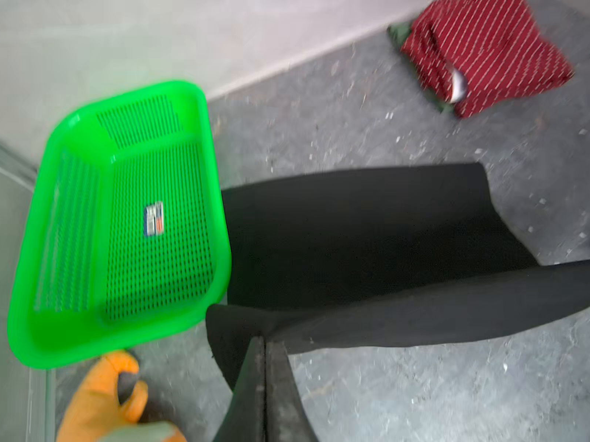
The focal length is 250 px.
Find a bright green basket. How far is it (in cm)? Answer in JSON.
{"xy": [122, 272], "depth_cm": 39.3}
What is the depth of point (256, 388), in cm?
7.1
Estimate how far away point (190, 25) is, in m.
0.452
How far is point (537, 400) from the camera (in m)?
0.271
